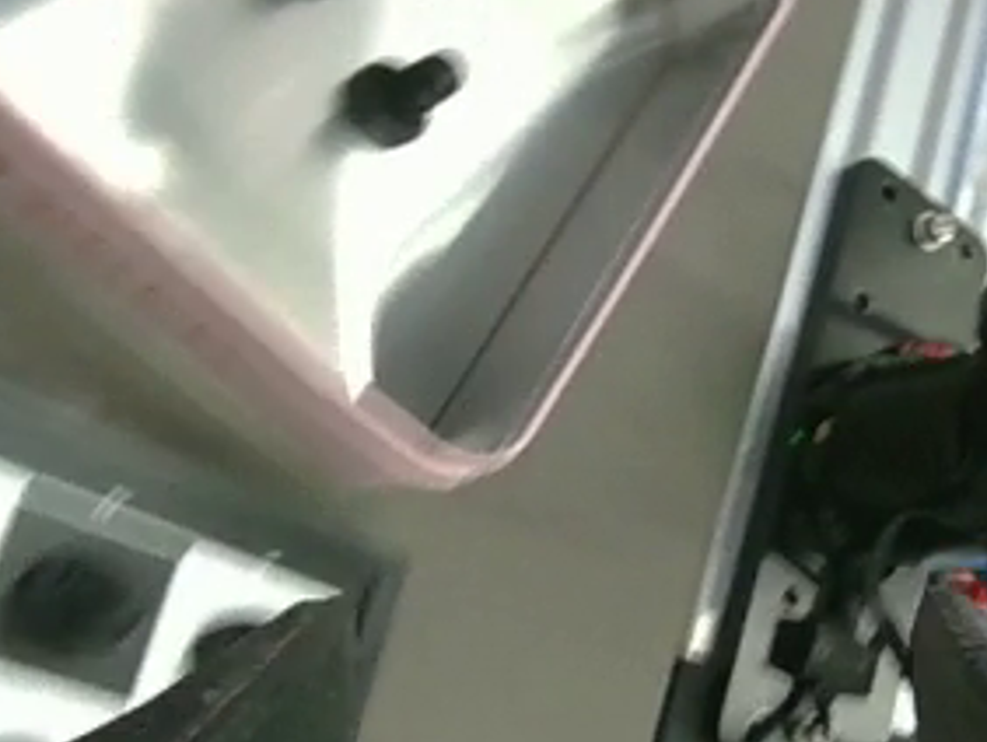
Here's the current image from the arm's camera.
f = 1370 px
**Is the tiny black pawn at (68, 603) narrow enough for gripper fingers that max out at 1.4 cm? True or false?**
False.

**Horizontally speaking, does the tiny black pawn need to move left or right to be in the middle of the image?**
Right.

